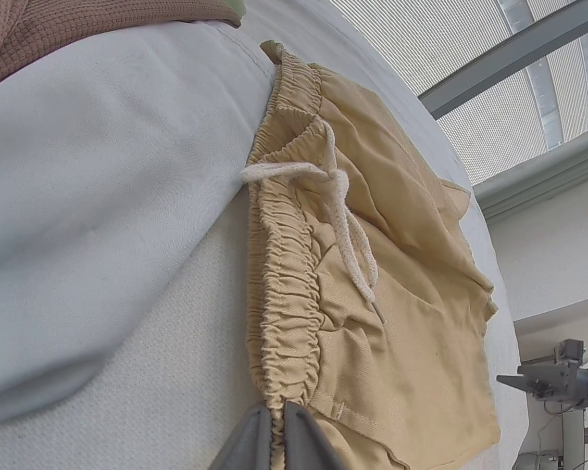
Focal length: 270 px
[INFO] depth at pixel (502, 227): 172.0 cm.
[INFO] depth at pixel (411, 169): 20.4 cm.
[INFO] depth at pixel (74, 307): 6.0 cm.
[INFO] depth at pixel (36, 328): 5.0 cm.
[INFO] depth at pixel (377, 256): 20.5 cm.
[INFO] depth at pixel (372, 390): 10.9 cm.
